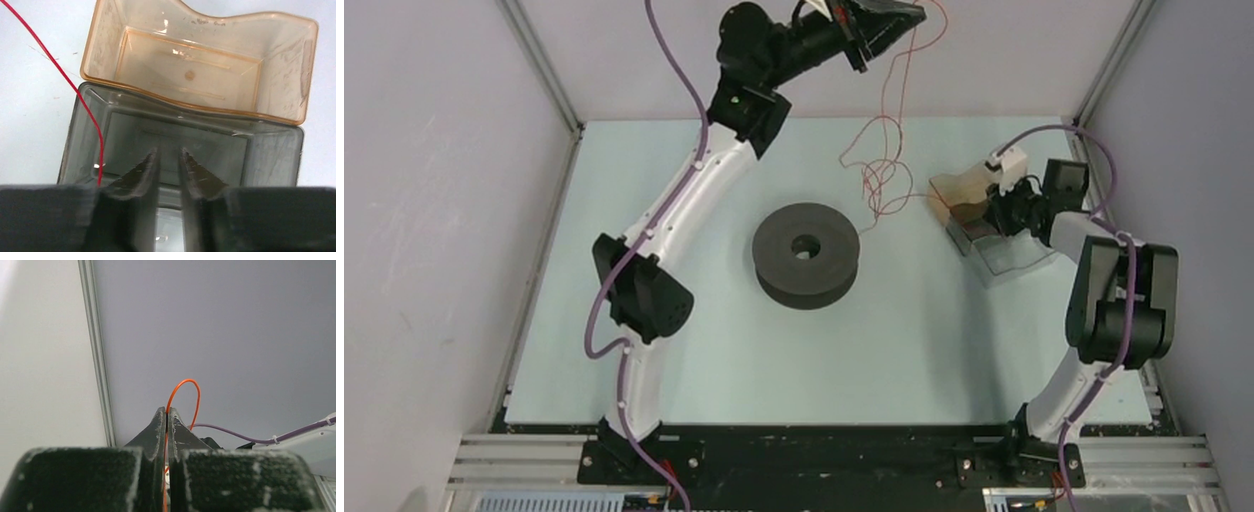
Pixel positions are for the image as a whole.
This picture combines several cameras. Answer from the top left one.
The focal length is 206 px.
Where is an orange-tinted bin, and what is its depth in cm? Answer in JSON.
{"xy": [105, 47], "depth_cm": 16.4}
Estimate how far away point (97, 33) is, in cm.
14.1
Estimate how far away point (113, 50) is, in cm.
18.7
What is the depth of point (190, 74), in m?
0.21
